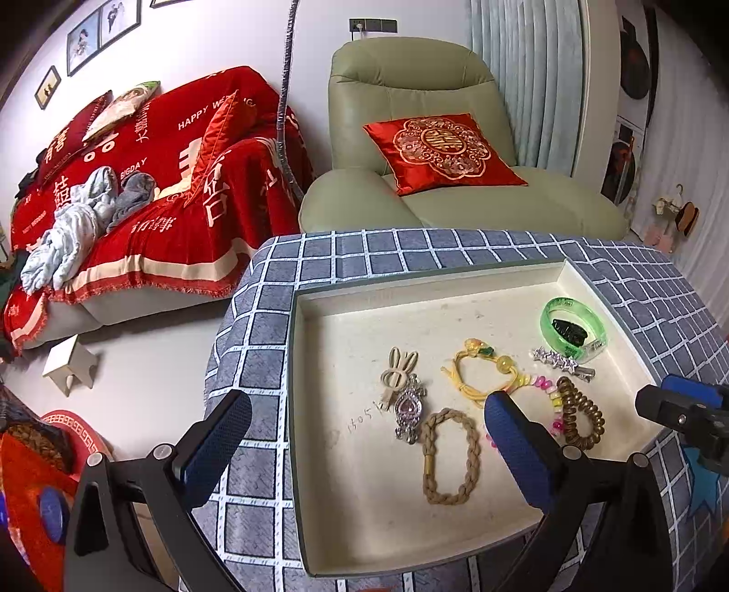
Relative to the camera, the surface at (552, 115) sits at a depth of 73 centimeters.
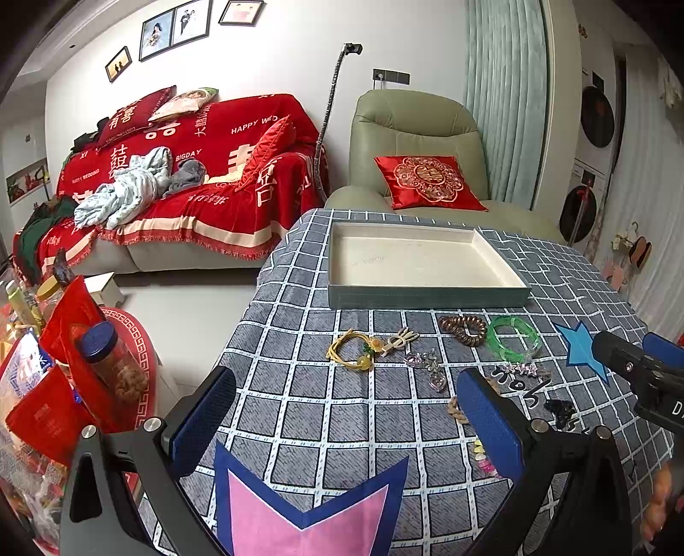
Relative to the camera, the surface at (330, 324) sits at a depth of 30 centimeters.
